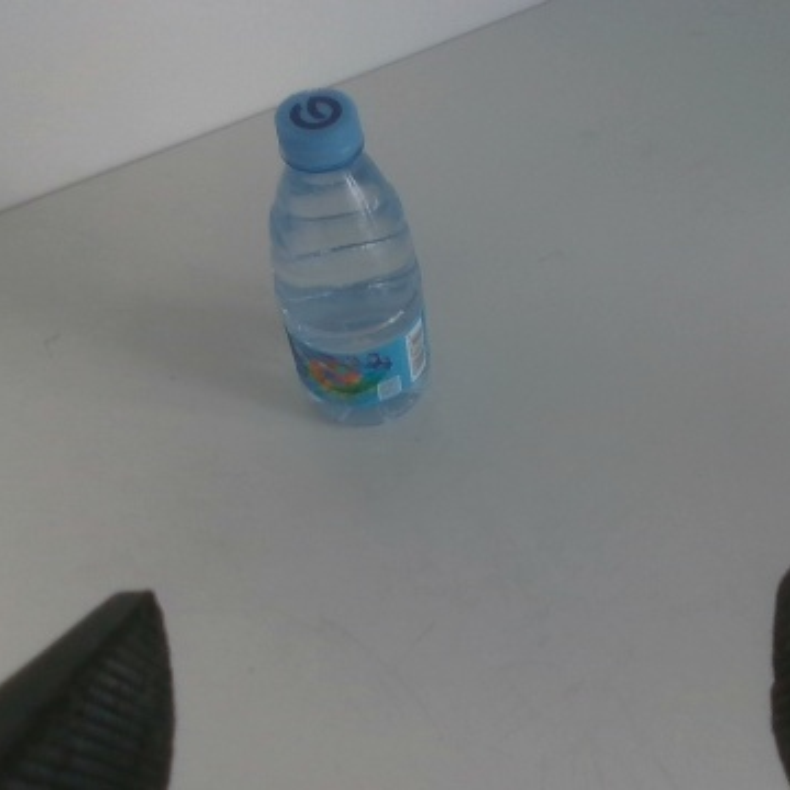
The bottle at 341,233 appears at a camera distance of 16 inches.
